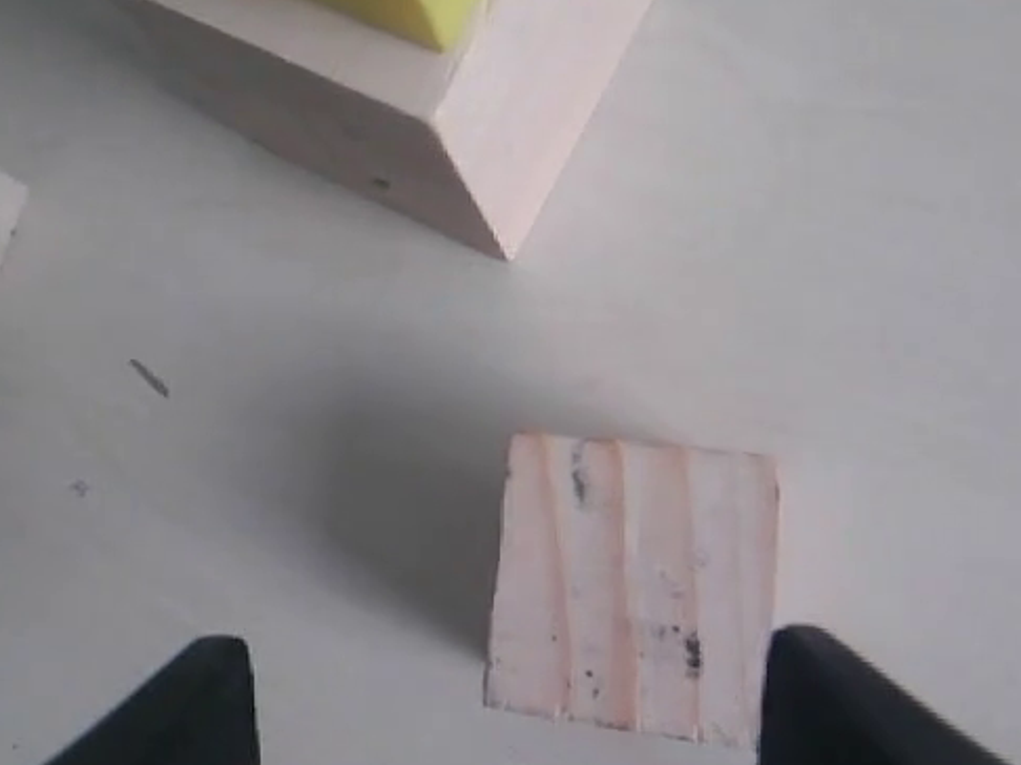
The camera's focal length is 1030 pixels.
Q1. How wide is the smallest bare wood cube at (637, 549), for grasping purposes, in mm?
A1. 48 mm

